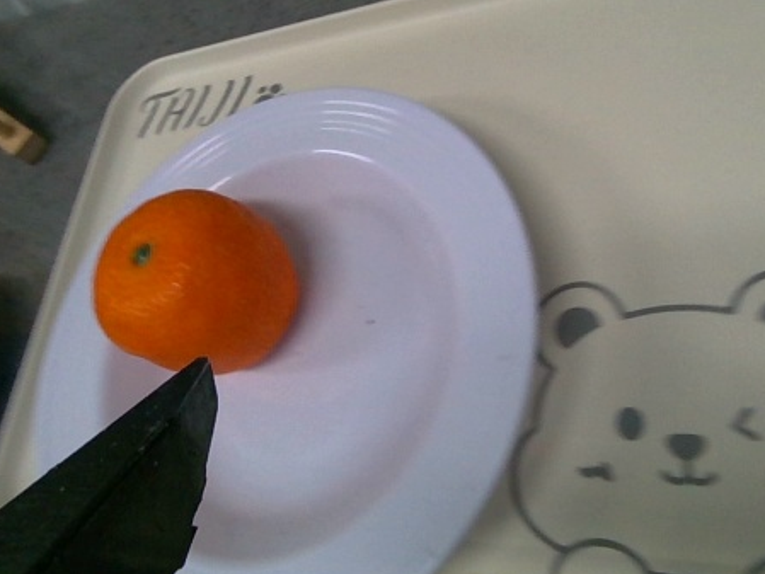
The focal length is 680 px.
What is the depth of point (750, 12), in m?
0.273
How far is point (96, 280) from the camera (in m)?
0.256
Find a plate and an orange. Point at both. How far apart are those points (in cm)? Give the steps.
Plate: pixel (362, 447), depth ~ 25.6 cm
Orange: pixel (195, 275), depth ~ 24.3 cm
Offset across the image ~ 8.8 cm
Depth offset = 25.6 - 24.3 = 1.3 cm
Straight-line distance = sqrt(offset across the image**2 + depth offset**2) = sqrt(8.8**2 + 1.3**2) = 8.9 cm
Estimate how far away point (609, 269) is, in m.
0.249
